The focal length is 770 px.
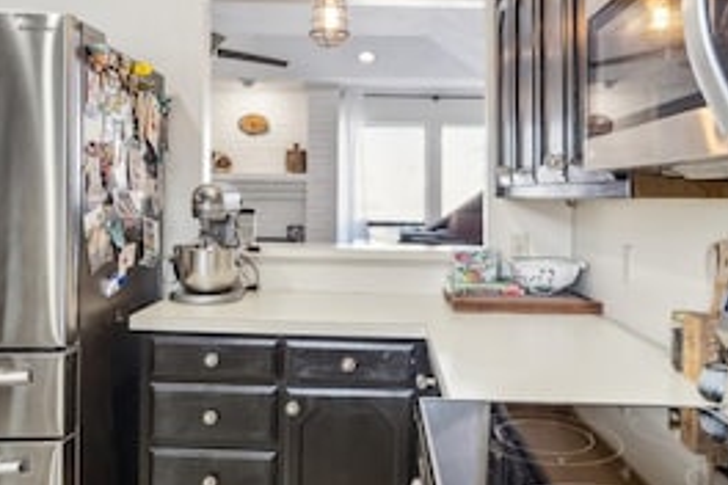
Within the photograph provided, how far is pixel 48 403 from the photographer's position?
6.94ft

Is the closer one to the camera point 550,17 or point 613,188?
point 613,188

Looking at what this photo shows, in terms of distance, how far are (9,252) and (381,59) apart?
5.10 meters

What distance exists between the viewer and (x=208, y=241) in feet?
9.20

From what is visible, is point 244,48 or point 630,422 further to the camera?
point 244,48

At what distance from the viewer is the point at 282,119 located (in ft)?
23.7

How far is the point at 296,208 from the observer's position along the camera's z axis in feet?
23.8

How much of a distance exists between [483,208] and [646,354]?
48.8 inches

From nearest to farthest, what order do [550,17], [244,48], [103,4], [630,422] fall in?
[630,422], [550,17], [103,4], [244,48]

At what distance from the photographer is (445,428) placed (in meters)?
1.34

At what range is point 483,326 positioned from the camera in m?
2.35

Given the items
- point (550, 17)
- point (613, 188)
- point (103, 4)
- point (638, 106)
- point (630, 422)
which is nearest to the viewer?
point (638, 106)

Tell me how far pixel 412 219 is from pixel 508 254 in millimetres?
4463

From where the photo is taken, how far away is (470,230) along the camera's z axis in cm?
339

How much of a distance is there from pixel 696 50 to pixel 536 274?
6.70 feet

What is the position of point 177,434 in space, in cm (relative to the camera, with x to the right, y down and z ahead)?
(-57, 59, 241)

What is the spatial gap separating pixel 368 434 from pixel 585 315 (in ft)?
2.69

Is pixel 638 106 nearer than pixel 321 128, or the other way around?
pixel 638 106

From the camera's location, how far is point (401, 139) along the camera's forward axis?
7.33 meters

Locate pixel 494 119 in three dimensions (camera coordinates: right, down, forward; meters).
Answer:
(0.50, -0.47, 2.94)

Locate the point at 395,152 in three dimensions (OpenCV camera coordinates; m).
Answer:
(0.31, -0.86, 7.34)

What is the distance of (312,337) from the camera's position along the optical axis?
238 centimetres

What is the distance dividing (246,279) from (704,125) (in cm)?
223
